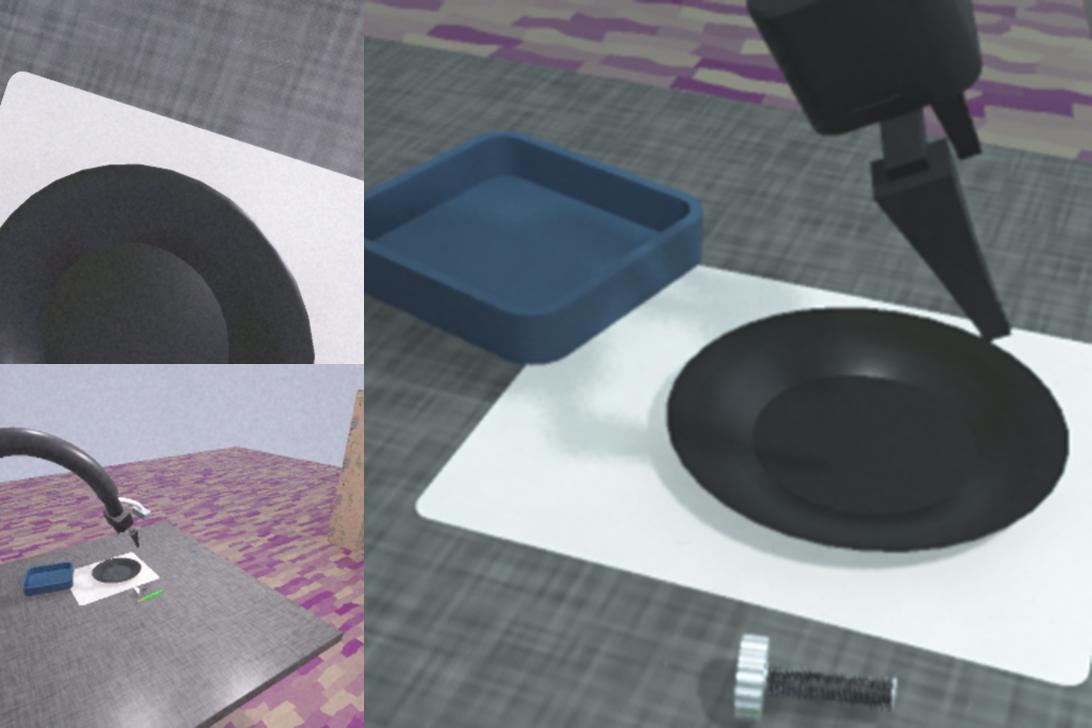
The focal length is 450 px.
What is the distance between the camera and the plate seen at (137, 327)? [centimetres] ~21.5 centimetres
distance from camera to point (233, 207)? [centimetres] ~19.5 centimetres
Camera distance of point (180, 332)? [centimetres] ~20.9 centimetres
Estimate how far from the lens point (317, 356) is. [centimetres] ~19.7 centimetres
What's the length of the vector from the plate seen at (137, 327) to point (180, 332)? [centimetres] ~2.2 centimetres
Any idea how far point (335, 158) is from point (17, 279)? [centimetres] ~16.5 centimetres
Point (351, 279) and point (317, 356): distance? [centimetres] ~3.7 centimetres
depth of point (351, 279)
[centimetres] ~19.6 centimetres
